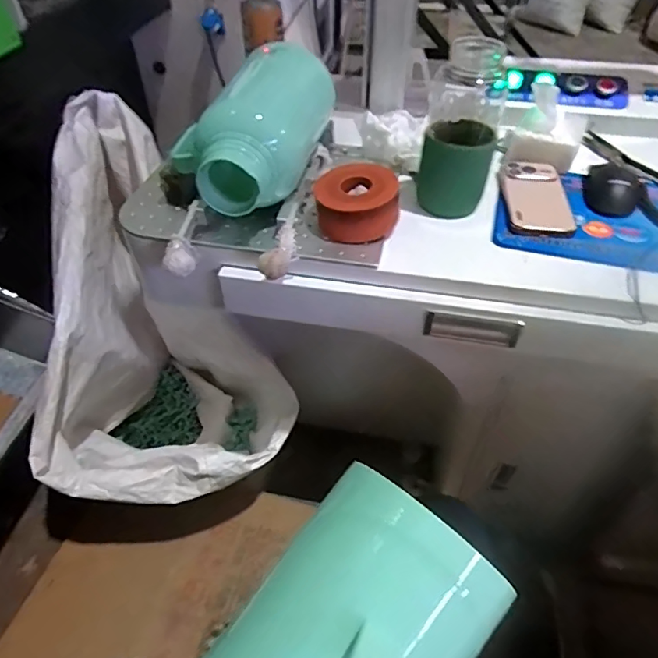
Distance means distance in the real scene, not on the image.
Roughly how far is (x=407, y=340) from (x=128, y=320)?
33.80 inches

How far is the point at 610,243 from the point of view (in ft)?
1.97

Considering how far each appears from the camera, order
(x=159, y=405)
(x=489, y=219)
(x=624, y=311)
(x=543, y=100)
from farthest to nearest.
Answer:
(x=159, y=405) → (x=543, y=100) → (x=489, y=219) → (x=624, y=311)

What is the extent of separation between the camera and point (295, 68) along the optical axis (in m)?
0.66

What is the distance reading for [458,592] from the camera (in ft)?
1.04

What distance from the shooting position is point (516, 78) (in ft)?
2.68

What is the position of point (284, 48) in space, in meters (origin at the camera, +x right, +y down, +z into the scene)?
(-0.060, -0.376, 0.679)

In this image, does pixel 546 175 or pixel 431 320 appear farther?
pixel 546 175

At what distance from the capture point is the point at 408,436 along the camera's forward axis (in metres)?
1.21

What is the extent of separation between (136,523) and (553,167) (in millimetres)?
916

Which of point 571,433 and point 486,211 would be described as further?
point 571,433

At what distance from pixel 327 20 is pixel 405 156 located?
2.26 meters

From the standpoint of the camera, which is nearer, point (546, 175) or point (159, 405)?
point (546, 175)

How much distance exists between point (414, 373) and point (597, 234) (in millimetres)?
604

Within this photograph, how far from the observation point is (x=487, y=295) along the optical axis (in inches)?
22.58

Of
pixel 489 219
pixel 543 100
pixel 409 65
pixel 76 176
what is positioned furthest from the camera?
pixel 76 176

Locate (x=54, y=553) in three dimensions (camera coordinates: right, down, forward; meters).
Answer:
(-0.487, 0.397, 0.897)

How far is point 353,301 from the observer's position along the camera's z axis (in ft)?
1.97

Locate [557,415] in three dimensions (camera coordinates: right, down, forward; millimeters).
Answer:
(328, 125, 728)

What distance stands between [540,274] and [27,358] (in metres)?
0.96

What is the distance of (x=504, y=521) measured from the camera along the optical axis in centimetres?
89.9

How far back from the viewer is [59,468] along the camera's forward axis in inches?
30.28

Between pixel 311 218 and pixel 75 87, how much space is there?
0.65 m
